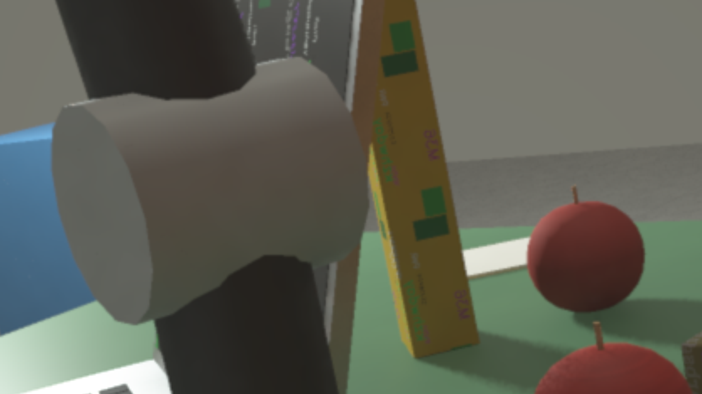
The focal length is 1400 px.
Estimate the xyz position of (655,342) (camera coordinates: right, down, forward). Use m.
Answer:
(0.152, 0.073, 0.688)

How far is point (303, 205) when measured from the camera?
1.078 ft

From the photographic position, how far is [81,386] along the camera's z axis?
0.788 meters

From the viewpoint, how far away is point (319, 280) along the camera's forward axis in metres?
0.496

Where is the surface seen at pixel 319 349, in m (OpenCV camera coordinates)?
(-0.008, 0.037, 0.342)

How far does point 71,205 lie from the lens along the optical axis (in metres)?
0.343

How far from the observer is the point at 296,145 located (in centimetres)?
32.8

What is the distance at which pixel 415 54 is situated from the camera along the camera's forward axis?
72.6 cm

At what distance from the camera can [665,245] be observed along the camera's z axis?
0.893 metres

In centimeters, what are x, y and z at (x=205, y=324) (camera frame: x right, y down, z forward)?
(-3.4, 3.0, 32.9)

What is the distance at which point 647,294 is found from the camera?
2.569 ft

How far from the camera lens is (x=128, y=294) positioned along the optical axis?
32.7 cm
